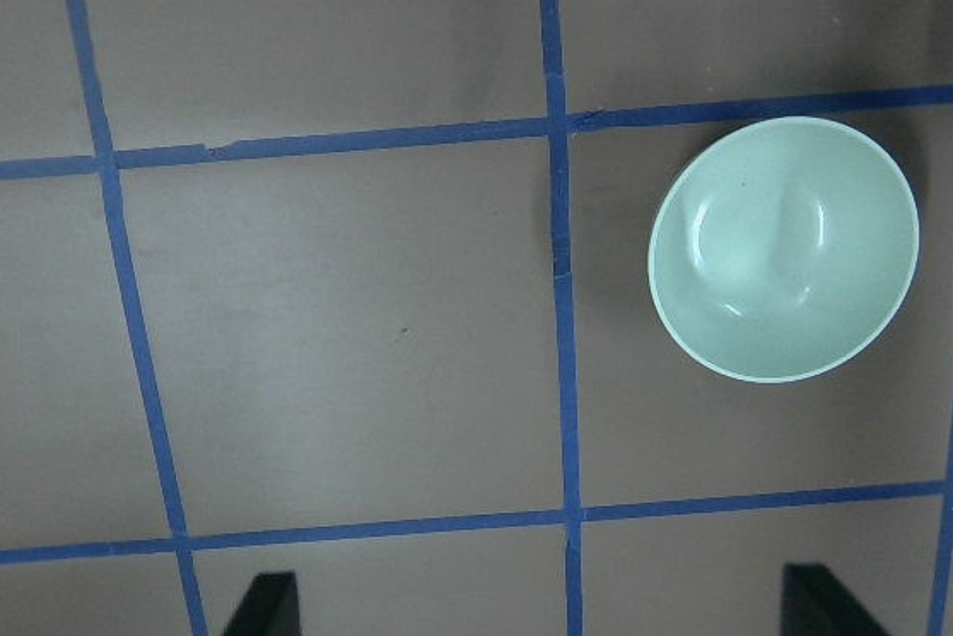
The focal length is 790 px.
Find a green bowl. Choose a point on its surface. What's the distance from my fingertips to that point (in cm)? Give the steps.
Where the fingertips would meet: pixel (535, 585), depth ≈ 16.0 cm
Green bowl: pixel (783, 252), depth ≈ 44.6 cm
Ahead = object depth - fingertip depth = 44.6 - 16.0 = 28.6 cm
Right of the fingertips ≈ 16.0 cm
Down from the fingertips ≈ -8.4 cm
Total distance = √(ahead² + right² + down²) = √(28.6² + 16.0² + (-8.4)²) = 33.8 cm
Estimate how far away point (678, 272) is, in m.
0.437
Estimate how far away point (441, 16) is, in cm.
41.2
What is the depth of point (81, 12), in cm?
40.9
